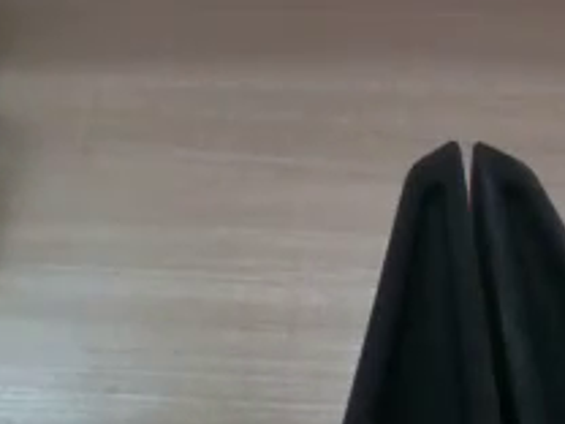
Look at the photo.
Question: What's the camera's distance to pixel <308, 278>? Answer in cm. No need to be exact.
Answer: 44cm.

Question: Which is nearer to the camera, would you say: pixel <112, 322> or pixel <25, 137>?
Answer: Pixel <112, 322>.

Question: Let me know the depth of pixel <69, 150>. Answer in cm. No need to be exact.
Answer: 50cm.

